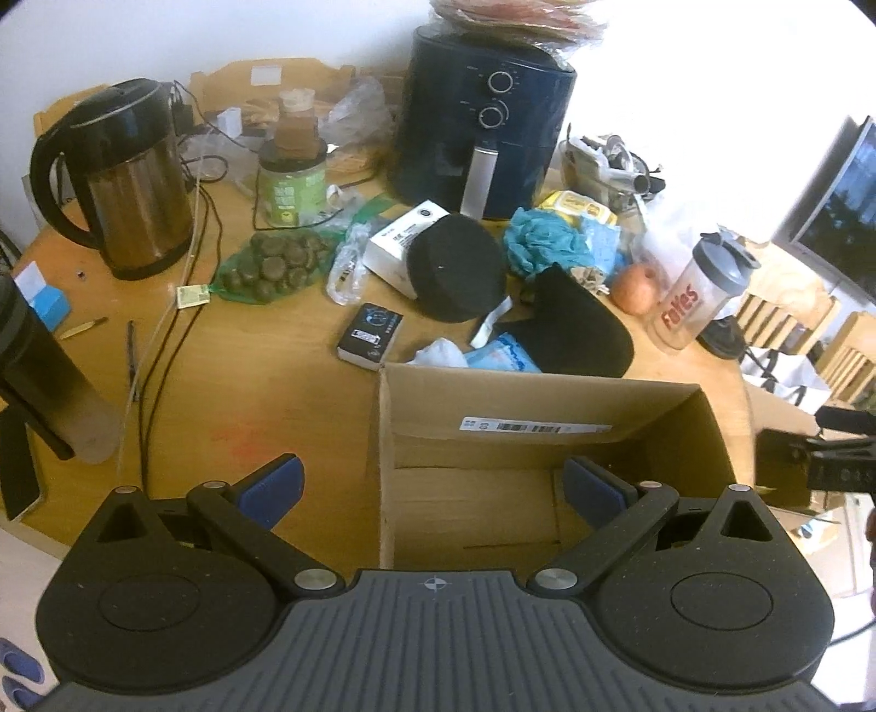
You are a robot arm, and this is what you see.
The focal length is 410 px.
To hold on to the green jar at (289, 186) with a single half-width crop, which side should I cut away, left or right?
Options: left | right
right
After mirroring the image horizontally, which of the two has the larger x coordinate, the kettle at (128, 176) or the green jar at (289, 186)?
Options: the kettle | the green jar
the kettle
